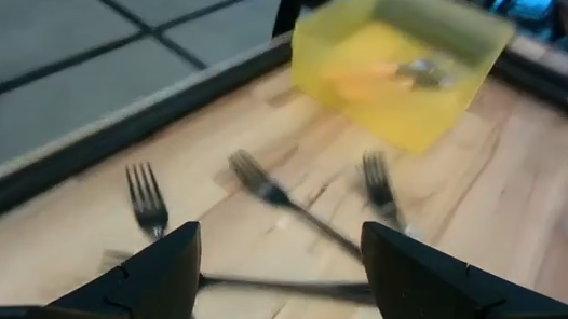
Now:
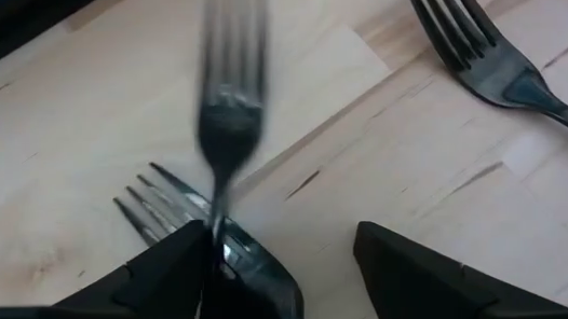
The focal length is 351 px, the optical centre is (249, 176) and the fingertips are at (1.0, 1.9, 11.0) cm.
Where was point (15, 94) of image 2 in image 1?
[49, 213]
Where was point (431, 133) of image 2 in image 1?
[246, 215]
